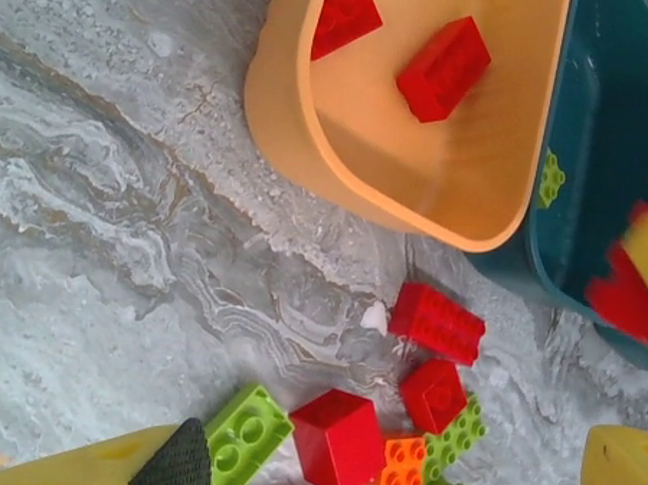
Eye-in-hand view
Question: If a card slides sideways across the lens and the lime green lego @ (252, 426) is still visible after the red lego @ (448, 66) is hidden, which side did the card come from, left or right?
Answer: Right

Question: Measured horizontally, which side edge of the photo is a longer distance from the red lego @ (448, 66): right or left?
Answer: Left

Question: If a scanner read this picture from top to bottom, which of the lime green lego @ (252, 426) or the red lego @ (448, 66) would get scanned last?
Answer: The lime green lego

